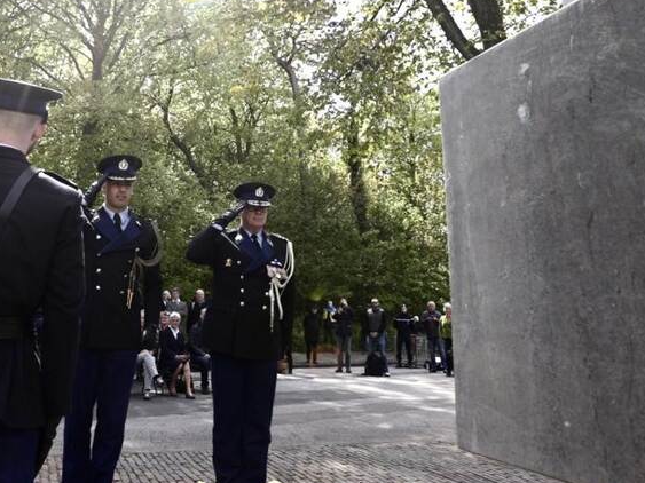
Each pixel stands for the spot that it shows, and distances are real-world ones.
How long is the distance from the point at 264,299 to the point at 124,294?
3.05 feet

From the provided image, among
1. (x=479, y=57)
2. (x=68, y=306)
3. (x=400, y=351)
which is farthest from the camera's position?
(x=400, y=351)

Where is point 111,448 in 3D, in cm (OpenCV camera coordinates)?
(-126, 123, 437)

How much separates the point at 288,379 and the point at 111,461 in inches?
461

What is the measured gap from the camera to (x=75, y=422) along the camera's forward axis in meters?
4.36

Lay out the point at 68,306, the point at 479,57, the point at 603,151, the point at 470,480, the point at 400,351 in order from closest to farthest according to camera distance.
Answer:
1. the point at 603,151
2. the point at 479,57
3. the point at 68,306
4. the point at 470,480
5. the point at 400,351

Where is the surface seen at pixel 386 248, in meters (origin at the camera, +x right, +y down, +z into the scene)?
(2.47, 0.29, 28.59)

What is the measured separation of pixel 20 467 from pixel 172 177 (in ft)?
70.6

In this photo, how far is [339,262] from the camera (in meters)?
27.8

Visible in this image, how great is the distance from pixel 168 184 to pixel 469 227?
830 inches

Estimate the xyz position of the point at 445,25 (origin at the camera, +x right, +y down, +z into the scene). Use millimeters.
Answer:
(1792, -3160, 10890)

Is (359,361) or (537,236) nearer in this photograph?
(537,236)

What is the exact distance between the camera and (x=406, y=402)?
38.3ft

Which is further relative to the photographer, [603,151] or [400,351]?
[400,351]

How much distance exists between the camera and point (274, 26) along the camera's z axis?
12.8m

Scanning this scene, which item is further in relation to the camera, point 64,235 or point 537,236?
point 64,235

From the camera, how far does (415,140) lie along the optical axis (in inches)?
921

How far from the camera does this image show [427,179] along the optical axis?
3296 cm

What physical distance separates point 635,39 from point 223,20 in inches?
486

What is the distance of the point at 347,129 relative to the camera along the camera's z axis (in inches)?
497

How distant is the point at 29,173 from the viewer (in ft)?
8.82

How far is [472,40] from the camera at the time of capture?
1161 centimetres

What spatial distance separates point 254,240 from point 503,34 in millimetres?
6679
